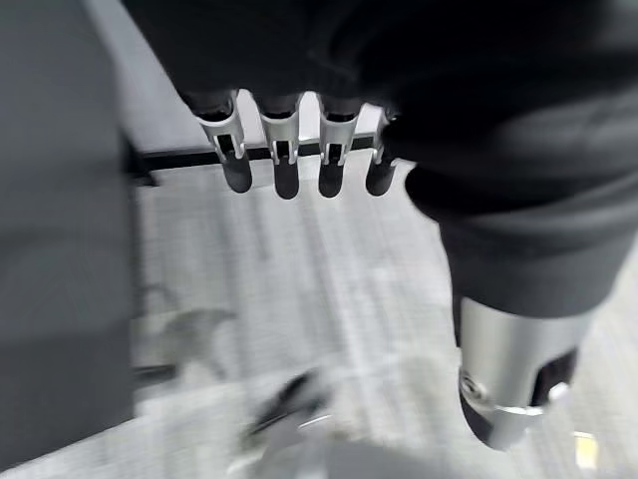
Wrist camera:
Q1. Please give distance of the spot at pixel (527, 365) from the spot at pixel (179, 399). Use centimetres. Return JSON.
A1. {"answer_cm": 57.5}

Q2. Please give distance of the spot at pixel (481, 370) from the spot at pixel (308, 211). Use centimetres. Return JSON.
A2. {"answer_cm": 63.2}

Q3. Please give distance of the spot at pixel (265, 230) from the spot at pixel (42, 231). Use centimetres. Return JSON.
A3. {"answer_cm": 47.4}

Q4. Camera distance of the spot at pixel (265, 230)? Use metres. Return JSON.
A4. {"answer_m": 0.686}

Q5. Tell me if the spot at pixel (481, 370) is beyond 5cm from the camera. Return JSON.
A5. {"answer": true}

